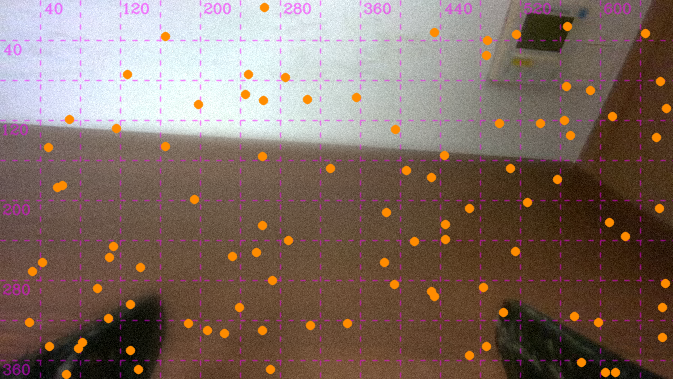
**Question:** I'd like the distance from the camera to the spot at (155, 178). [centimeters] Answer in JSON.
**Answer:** {"answer_cm": 47.1}

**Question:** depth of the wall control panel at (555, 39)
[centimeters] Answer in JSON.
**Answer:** {"answer_cm": 57.4}

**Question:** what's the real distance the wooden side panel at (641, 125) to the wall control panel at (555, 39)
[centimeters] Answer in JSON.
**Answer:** {"answer_cm": 20.1}

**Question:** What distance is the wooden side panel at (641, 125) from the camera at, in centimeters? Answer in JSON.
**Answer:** {"answer_cm": 56.1}

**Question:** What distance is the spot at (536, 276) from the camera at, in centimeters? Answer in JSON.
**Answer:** {"answer_cm": 37.8}

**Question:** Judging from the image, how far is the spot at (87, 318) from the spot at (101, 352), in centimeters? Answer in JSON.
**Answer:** {"answer_cm": 26.6}

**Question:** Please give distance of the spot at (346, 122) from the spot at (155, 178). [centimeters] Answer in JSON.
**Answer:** {"answer_cm": 32.8}

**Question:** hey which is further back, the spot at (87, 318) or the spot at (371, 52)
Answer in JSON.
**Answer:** {"answer": "spot at (371, 52)"}

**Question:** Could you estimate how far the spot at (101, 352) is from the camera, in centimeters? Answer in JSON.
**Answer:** {"answer_cm": 7.0}

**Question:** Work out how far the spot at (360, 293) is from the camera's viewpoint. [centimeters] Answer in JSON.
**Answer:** {"answer_cm": 33.0}

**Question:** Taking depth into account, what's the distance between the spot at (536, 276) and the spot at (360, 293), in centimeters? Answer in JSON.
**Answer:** {"answer_cm": 20.7}

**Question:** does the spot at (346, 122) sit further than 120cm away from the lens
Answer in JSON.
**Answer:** {"answer": false}

